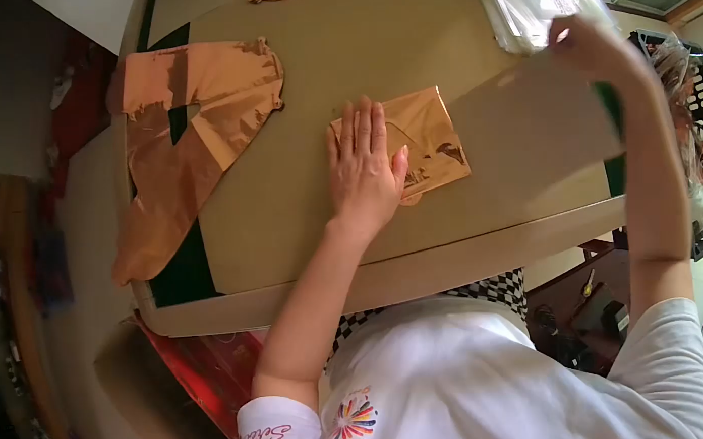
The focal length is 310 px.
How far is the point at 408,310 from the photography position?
0.47m

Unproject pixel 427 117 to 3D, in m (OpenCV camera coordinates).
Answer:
(0.090, -0.127, 0.359)

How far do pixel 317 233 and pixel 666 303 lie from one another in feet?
1.25

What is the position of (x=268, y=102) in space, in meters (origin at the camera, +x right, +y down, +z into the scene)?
(-0.114, -0.153, 0.380)

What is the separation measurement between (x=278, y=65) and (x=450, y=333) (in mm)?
418

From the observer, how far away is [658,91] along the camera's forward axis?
15.7cm

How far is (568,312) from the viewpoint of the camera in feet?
2.17

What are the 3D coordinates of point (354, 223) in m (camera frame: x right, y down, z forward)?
(0.003, 0.004, 0.330)

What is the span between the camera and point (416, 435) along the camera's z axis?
0.22 metres

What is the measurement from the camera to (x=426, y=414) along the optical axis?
0.782 ft

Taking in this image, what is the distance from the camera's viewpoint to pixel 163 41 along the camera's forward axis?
40.8cm

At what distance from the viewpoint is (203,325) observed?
394 millimetres

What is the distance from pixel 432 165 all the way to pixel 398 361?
0.778ft

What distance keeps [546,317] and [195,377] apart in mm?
814

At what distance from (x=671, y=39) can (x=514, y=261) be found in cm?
54.1

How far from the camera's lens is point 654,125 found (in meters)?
0.16

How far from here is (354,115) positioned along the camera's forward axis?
0.37 metres

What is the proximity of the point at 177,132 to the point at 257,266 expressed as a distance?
0.777 feet
